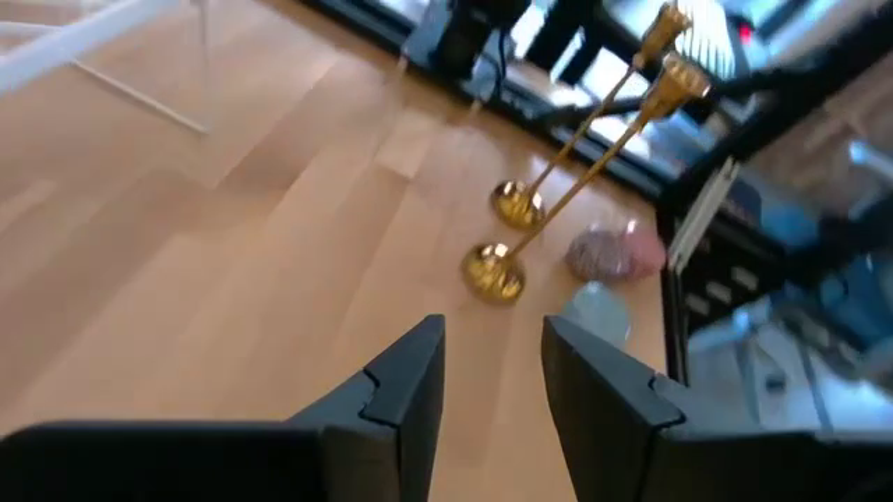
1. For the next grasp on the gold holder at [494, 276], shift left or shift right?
right
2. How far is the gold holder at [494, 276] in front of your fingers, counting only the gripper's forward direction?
30.7 centimetres
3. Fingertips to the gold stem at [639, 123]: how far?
25.1 centimetres
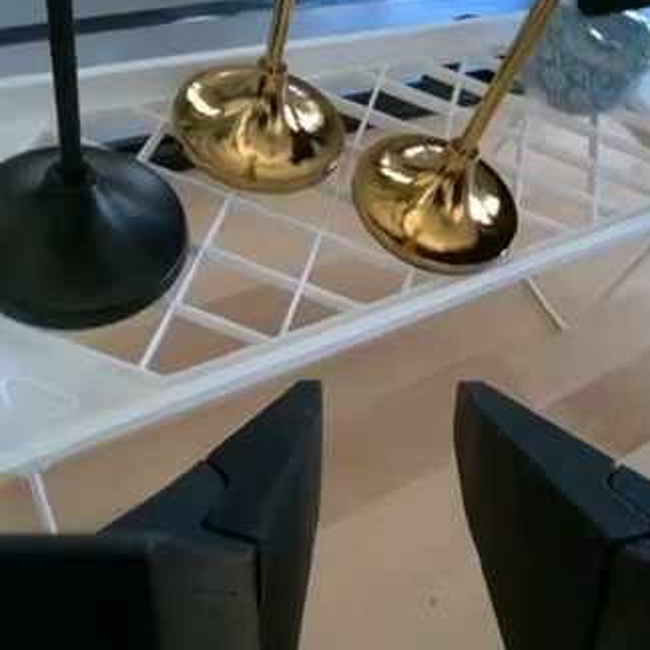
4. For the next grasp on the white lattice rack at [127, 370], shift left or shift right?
left
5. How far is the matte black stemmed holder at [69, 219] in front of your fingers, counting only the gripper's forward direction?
8.5 centimetres
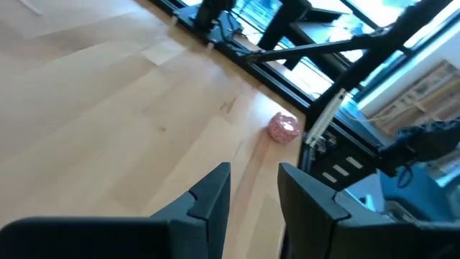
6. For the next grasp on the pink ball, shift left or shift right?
right
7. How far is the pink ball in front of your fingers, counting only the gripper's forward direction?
34.5 centimetres
